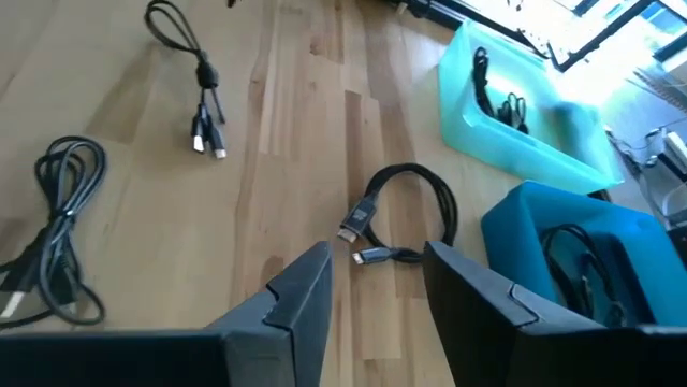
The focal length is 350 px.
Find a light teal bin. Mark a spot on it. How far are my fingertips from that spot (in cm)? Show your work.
Where the fingertips would meet: pixel (384, 253), depth: about 10.9 cm
Light teal bin: pixel (561, 156), depth: about 42.0 cm
Forward = object depth - fingertip depth = 42.0 - 10.9 = 31.1 cm
Right of the fingertips: about 24.6 cm
Down from the fingertips: about -6.4 cm
Distance = sqrt(forward^2 + right^2 + down^2) = sqrt(31.1^2 + 24.6^2 + (-6.4)^2) = 40.2 cm
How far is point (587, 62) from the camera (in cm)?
332.8
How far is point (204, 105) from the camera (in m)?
0.295
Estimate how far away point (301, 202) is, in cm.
30.6
